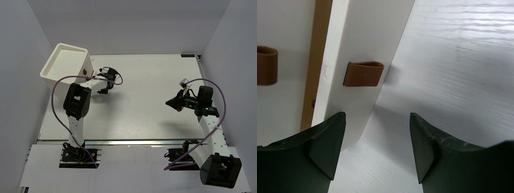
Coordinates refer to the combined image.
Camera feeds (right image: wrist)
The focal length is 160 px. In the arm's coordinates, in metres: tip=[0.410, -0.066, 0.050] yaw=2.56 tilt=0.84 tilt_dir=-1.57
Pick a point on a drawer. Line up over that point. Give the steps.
Drawer: at (365, 44)
Going straight down, the gripper lands at: (395, 106)
Gap right in the picture ~ 0.002 m
Gap up in the picture ~ 0.062 m
Picture right, in the arm's axes = (cos(yaw), sin(yaw)) = (cos(2.56), sin(2.56)) = (-0.836, 0.549)
Picture up, in the arm's axes = (-sin(yaw), cos(yaw)) = (-0.549, -0.836)
Move = gap right * picture right + gap up * picture up = 0.002 * (-0.836, 0.549) + 0.062 * (-0.549, -0.836) = (-0.036, -0.051) m
Goal = tip + move = (0.410, -0.066) + (-0.036, -0.051) = (0.374, -0.117) m
Distance to move = sqrt((-0.036)**2 + (-0.051)**2) = 0.062 m
Lined up to begin with (within 0.02 m)? 0.062 >= 0.02, so no
